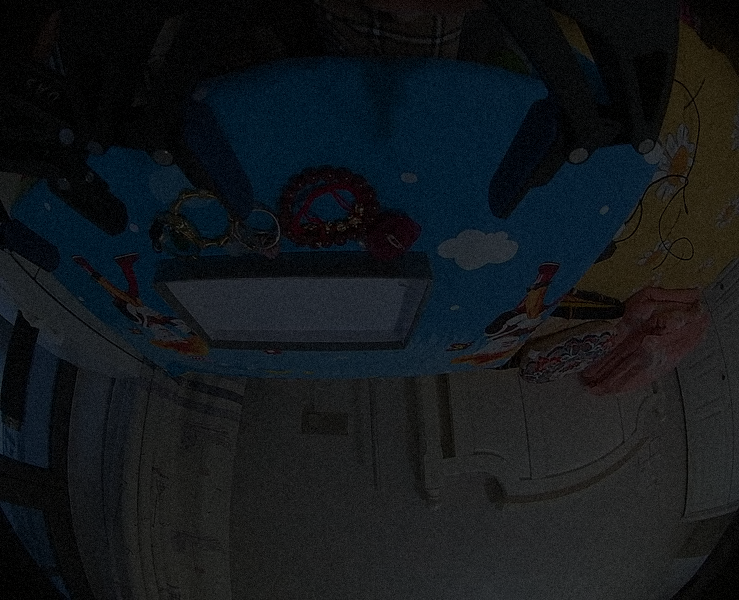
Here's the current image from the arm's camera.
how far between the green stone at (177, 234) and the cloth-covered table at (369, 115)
approx. 19.9 cm
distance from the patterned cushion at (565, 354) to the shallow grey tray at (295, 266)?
approx. 79.5 cm
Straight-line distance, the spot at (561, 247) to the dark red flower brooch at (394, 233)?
approx. 20.1 cm
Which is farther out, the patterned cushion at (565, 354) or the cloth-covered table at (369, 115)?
the patterned cushion
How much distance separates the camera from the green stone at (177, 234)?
approx. 21.8 cm
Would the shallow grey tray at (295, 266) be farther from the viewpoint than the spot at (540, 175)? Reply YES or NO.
YES
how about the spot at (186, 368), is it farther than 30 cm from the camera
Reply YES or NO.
YES
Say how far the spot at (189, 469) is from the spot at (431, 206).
approx. 90.1 cm
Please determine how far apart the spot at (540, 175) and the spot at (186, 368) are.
approx. 77.8 cm
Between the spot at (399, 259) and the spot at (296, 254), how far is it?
approx. 9.7 cm
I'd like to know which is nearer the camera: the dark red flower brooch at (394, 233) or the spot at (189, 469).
the dark red flower brooch at (394, 233)
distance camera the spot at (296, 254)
approx. 26.1 cm
